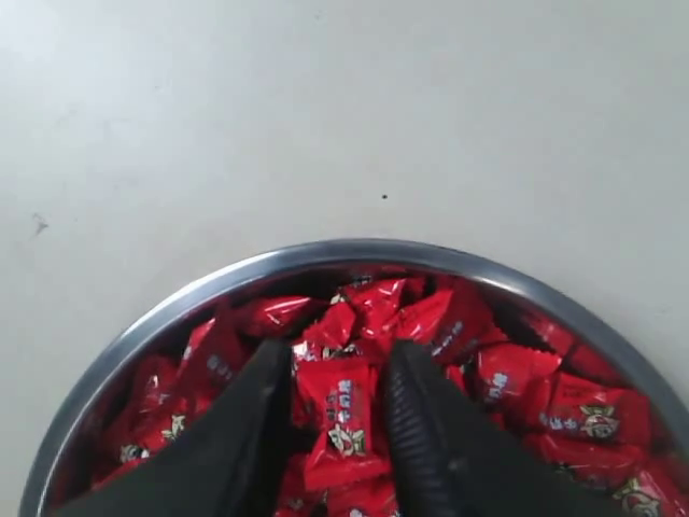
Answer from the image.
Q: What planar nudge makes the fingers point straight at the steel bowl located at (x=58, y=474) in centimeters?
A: 9.4 left / 6.5 down
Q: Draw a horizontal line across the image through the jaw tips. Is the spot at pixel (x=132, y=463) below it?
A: yes
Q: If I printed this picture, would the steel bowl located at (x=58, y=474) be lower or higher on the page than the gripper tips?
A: lower
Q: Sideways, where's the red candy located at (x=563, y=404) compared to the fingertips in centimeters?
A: 7.5 right
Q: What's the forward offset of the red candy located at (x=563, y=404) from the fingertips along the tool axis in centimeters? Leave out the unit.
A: 4.6
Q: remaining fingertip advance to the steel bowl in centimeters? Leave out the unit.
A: 3.9
